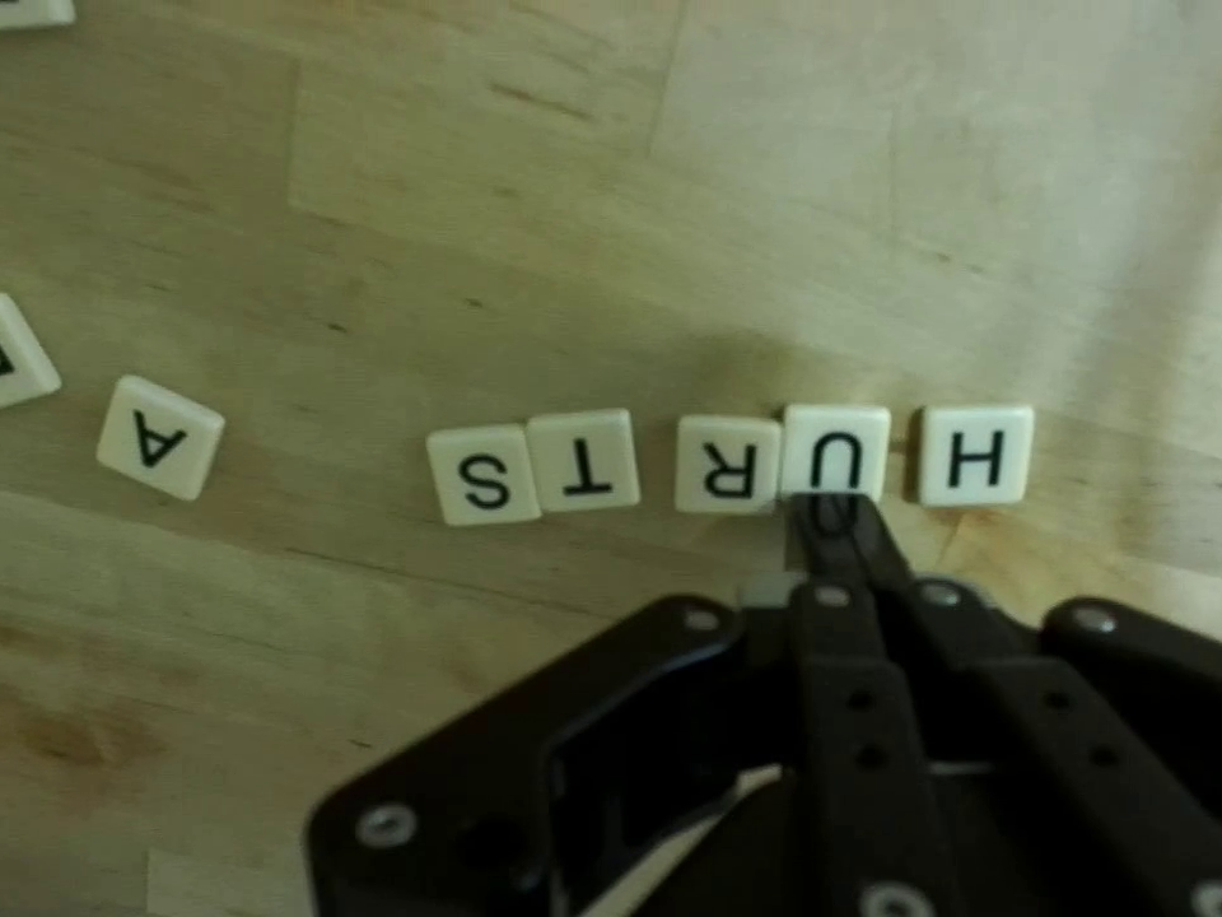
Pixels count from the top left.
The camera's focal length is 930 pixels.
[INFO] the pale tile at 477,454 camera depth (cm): 17.2
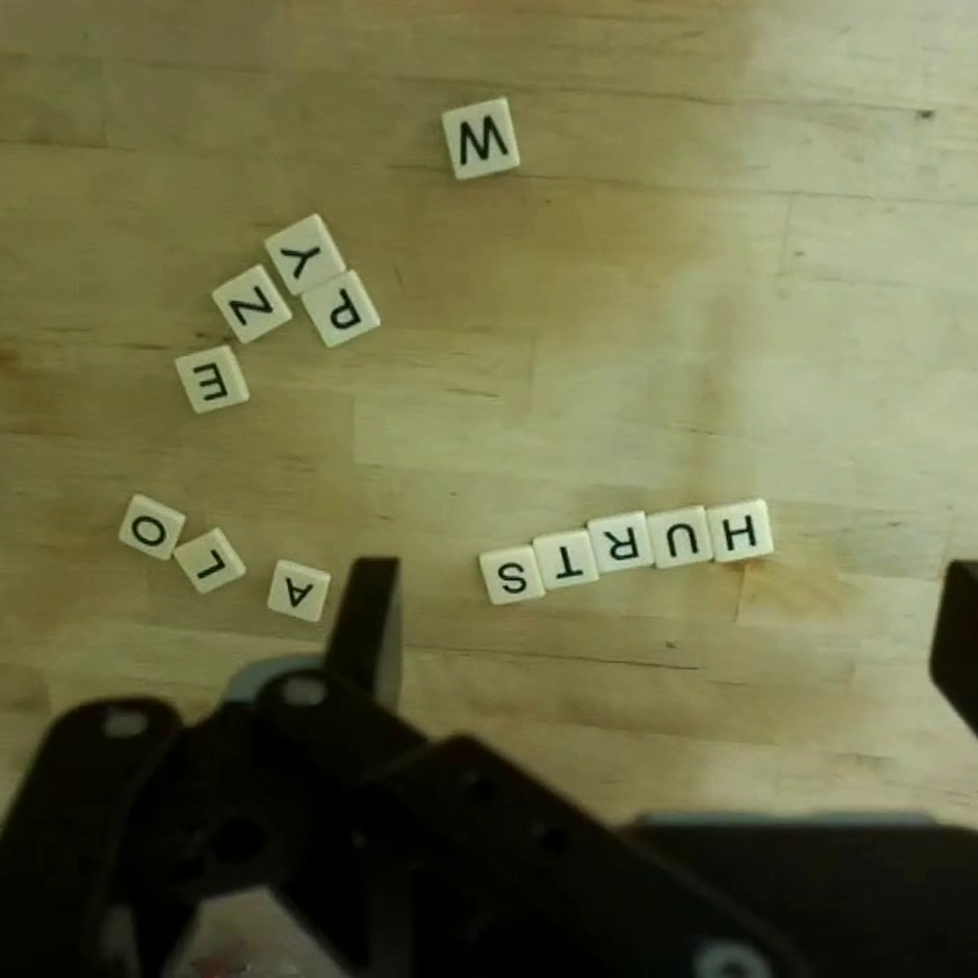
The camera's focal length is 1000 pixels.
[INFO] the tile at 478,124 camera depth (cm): 27.7
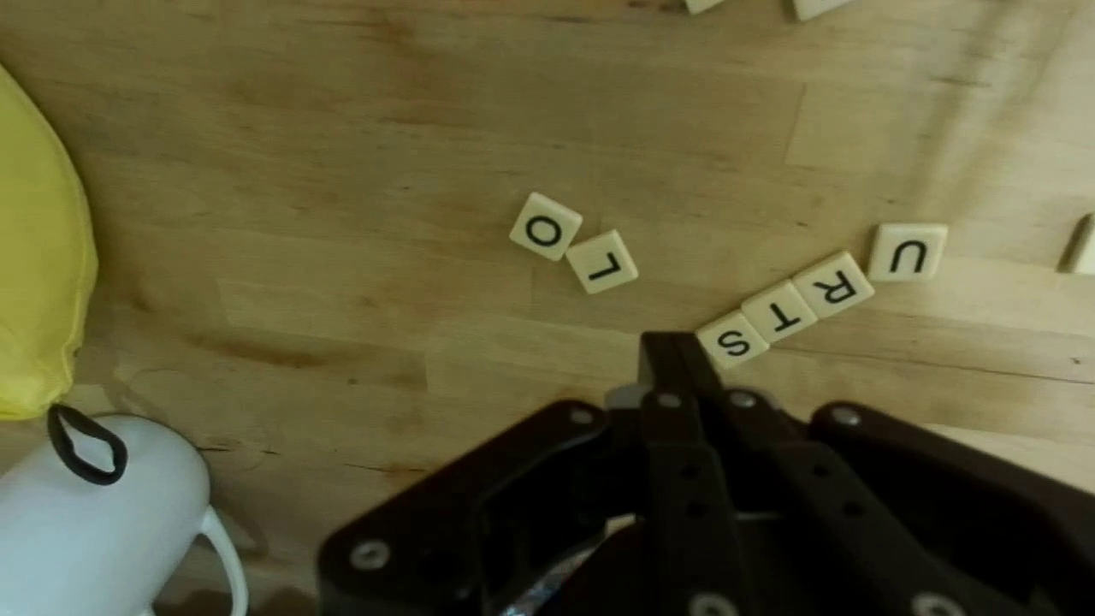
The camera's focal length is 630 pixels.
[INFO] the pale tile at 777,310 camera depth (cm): 20.8
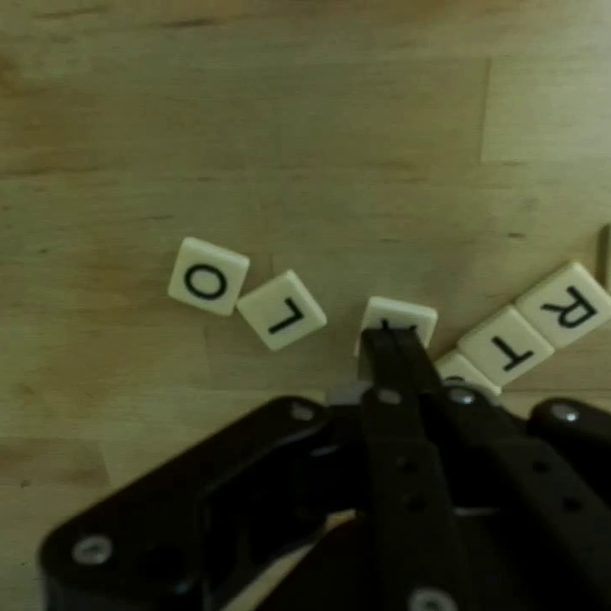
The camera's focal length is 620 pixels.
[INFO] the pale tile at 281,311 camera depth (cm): 17.1
